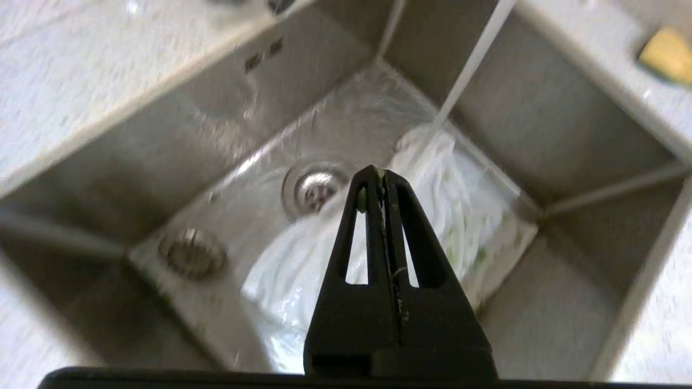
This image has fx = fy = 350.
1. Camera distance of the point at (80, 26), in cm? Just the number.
30.4
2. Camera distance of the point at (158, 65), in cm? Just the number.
31.1
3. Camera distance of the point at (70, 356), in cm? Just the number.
22.0
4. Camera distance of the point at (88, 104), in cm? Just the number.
28.6
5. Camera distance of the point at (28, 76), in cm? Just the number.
28.0
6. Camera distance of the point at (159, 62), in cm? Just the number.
31.2
